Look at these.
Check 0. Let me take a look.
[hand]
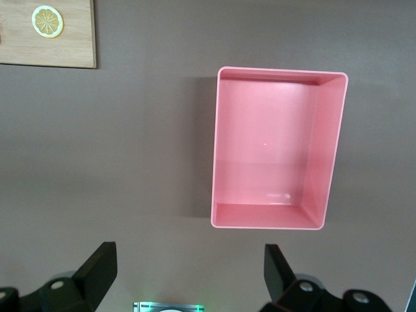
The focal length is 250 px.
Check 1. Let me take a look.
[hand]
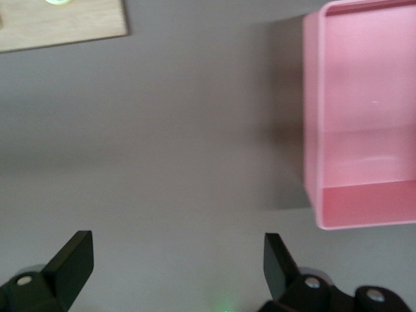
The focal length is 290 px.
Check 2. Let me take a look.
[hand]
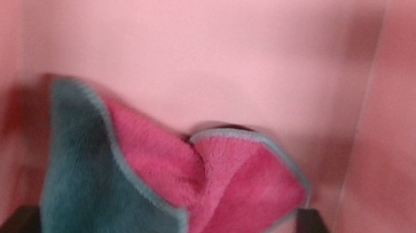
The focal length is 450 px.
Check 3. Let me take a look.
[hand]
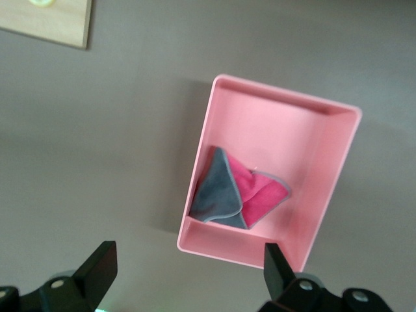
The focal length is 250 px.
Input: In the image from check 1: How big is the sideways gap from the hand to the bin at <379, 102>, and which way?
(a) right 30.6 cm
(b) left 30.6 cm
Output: a
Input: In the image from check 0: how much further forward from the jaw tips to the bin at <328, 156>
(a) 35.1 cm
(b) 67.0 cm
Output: a
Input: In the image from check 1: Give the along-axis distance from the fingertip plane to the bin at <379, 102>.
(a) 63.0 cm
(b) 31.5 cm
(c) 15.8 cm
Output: b
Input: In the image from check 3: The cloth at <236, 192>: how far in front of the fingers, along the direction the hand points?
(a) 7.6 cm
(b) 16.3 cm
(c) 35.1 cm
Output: c
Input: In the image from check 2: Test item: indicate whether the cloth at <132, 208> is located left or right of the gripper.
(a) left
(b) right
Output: a
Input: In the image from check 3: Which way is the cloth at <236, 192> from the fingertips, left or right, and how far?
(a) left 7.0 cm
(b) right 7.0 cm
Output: b
